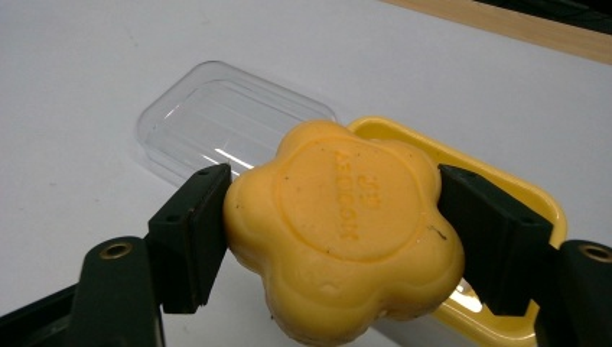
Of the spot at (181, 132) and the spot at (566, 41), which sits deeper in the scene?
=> the spot at (566, 41)
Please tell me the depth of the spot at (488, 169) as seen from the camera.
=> ~7.0 in
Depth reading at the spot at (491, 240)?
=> ~2.8 in
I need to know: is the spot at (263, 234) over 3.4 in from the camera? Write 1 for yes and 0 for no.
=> 0
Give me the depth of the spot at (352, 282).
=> ~2.4 in
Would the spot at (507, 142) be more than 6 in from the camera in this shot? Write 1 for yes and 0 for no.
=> 1
